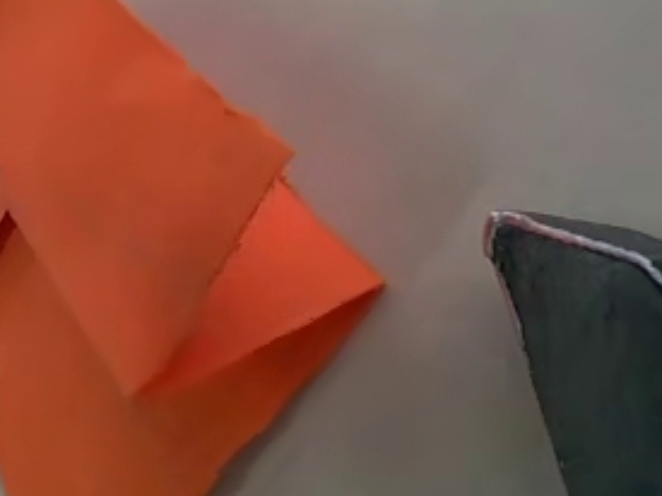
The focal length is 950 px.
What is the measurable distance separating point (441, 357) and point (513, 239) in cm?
1.8

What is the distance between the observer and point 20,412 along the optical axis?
6.41 inches

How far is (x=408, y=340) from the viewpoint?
12.1cm

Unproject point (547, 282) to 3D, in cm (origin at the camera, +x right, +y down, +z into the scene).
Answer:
(2.1, 0.3, 9.9)

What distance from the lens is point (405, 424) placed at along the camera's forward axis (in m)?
0.12

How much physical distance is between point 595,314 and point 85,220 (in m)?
0.07

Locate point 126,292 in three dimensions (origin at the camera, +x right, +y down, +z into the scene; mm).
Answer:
(-26, 6, 119)

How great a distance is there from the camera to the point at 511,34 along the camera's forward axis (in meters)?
0.13

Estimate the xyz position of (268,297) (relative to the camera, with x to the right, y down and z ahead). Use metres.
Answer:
(-0.008, 0.006, 0.127)

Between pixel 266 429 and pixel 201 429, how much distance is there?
0.033ft

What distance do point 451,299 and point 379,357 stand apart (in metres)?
0.01

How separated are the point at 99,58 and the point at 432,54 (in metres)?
0.05

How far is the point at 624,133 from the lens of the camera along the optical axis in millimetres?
114

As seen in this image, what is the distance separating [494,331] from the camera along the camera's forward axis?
0.376 ft

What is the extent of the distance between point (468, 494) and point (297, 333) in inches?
1.20

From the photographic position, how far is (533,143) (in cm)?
12.0

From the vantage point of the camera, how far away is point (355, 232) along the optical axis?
0.431ft

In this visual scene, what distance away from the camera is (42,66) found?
0.473 feet
